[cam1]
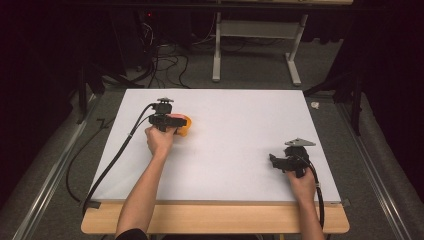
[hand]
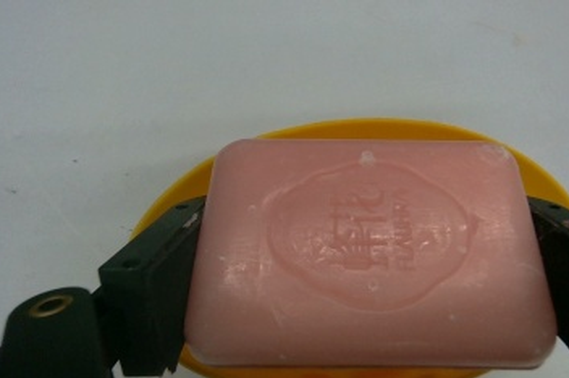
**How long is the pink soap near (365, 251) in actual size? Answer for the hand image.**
7.4 centimeters.

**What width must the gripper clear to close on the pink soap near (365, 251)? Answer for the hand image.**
4.8 centimeters.

